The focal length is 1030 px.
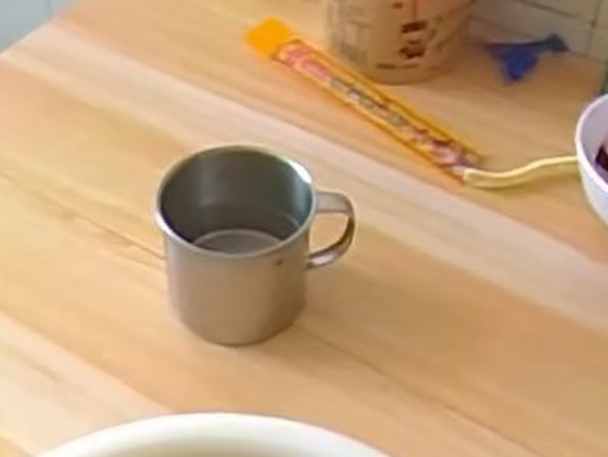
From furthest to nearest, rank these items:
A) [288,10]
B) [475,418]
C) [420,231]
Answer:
[288,10] → [420,231] → [475,418]

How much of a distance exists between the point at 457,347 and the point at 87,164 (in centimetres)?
24.0

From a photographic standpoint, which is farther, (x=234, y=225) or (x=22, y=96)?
(x=22, y=96)

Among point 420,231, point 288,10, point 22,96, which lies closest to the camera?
point 420,231

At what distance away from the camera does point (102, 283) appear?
53.1 cm

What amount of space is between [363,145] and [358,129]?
12mm

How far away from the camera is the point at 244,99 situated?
638 millimetres

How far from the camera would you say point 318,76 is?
2.149ft

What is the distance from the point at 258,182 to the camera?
48.9 cm

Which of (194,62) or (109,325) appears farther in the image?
(194,62)

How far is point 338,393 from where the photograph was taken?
0.490 metres

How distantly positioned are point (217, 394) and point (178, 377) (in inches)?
0.84

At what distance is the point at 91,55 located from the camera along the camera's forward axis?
2.163 feet

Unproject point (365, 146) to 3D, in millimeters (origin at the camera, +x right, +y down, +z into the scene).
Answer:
(36, -49, 612)

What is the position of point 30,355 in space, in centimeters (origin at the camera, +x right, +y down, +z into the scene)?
(-13.0, 6.1, 49.5)

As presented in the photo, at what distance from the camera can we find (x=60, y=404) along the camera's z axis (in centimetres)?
47.9

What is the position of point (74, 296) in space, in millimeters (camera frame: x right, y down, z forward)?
(-116, 34, 523)

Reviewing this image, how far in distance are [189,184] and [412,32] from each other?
8.18 inches

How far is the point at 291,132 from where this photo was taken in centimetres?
61.9

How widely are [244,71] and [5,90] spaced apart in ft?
0.485

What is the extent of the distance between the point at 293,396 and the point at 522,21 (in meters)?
0.319

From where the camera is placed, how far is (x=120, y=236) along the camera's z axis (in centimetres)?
55.6

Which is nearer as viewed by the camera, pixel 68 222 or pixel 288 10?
pixel 68 222
